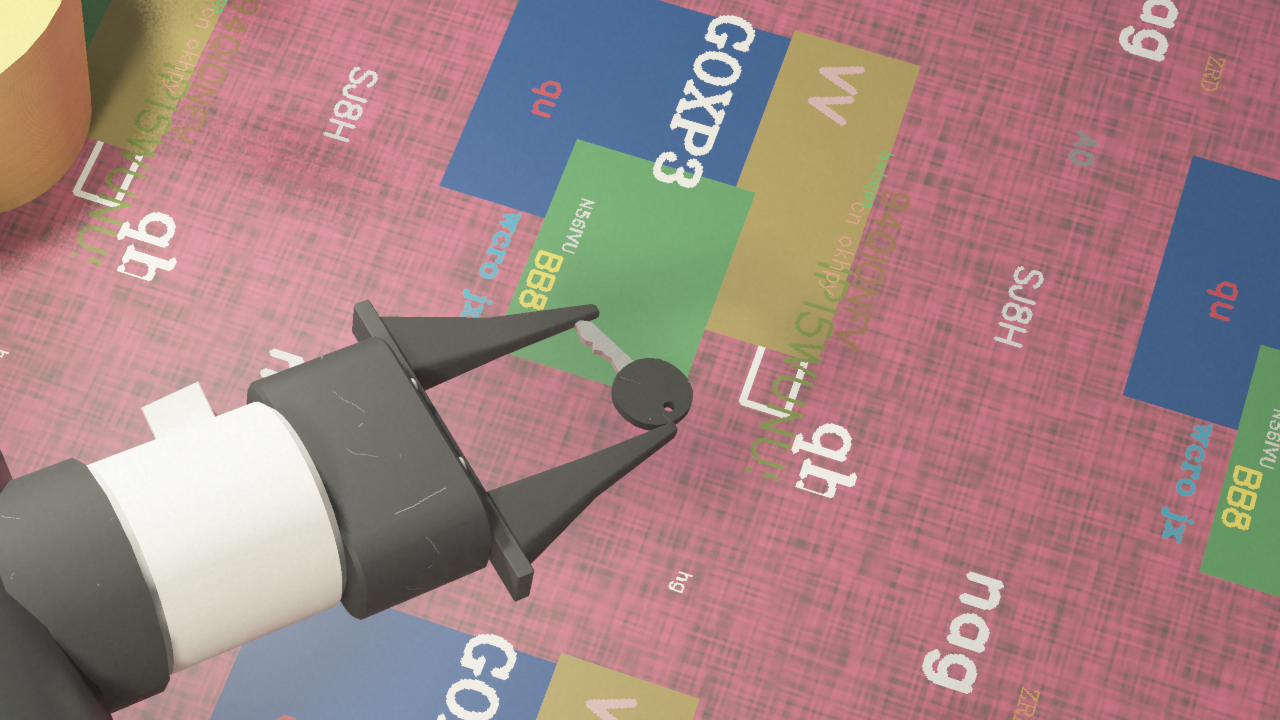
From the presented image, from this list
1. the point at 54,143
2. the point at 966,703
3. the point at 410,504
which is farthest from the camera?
the point at 54,143

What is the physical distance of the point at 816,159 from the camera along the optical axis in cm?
108.1

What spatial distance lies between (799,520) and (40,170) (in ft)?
1.182

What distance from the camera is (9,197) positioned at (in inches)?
41.86

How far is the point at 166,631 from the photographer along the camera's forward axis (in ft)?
2.432

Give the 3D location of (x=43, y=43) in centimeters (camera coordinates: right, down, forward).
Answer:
(-23.7, -12.6, 97.1)

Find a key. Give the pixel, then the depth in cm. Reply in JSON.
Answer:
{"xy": [641, 383], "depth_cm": 83.3}

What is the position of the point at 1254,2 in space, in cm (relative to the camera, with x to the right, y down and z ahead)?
(27.9, -16.2, 111.0)

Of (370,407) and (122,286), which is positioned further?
(122,286)

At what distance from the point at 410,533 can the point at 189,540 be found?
7.0cm

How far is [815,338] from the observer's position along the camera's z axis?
1.046m

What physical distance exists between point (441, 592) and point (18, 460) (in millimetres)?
189

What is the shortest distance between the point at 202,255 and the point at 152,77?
0.309ft

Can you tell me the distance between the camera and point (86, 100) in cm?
107.1

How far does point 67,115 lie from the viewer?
3.427 feet

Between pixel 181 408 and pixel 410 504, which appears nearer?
pixel 410 504

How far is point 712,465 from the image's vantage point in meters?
1.023

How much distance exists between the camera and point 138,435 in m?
1.032
